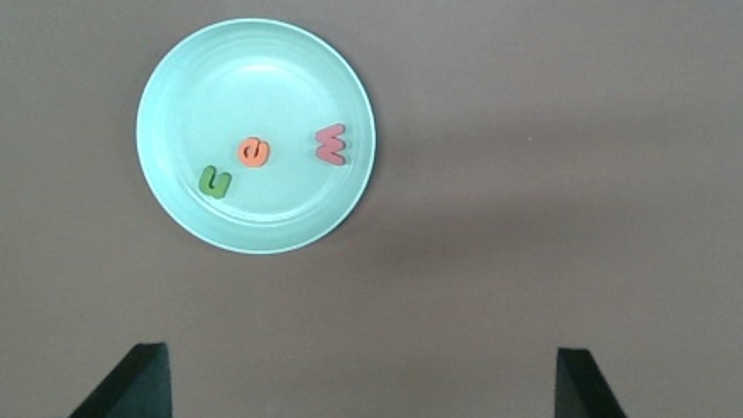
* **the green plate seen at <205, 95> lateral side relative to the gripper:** left
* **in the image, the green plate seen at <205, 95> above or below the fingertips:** above
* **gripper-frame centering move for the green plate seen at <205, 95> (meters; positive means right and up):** (-0.162, 0.037)
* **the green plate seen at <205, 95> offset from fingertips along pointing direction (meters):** 0.404
